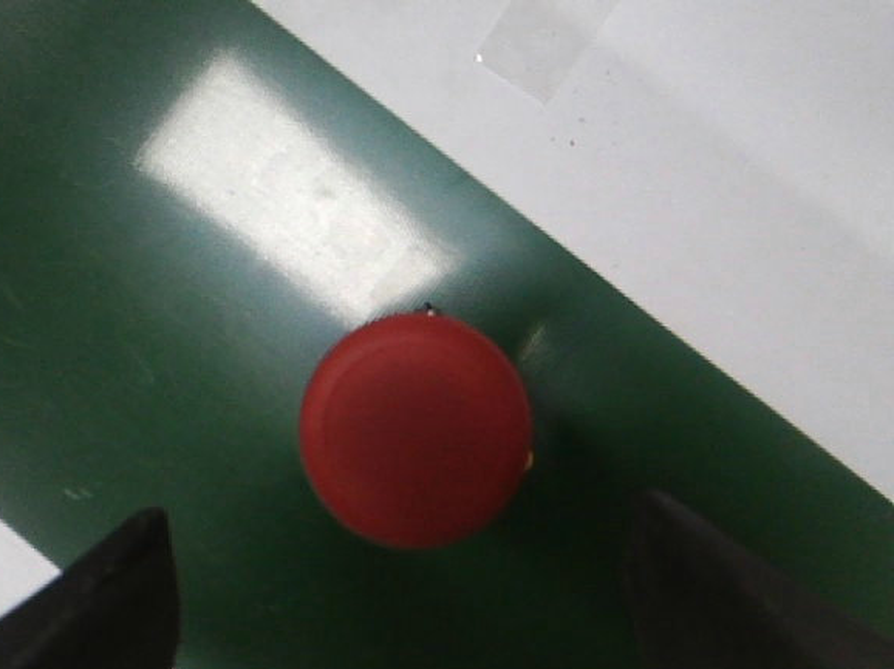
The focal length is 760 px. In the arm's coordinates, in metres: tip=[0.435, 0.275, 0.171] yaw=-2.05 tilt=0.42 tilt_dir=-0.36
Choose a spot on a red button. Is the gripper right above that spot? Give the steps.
Red button: at (415, 421)
Where the gripper would land: (419, 536)
Gap right in the picture ≈ 0.000 m
Gap up in the picture ≈ 0.021 m
Picture right, in the arm's axes = (cos(yaw), sin(yaw)) = (cos(-2.05), sin(-2.05)) = (-0.461, -0.887)
Picture up, in the arm's axes = (-sin(yaw), cos(yaw)) = (0.887, -0.461)
Move = gap right * picture right + gap up * picture up = 0.000 * (-0.461, -0.887) + 0.021 * (0.887, -0.461) = (0.019, -0.010) m
Target = tip + move = (0.435, 0.275) + (0.019, -0.010) = (0.454, 0.265) m
Length of the move = sqrt(0.019^2 + (-0.010)^2) = 0.021 m
Lined up (within 0.02 m)? 0.021 >= 0.02, so no
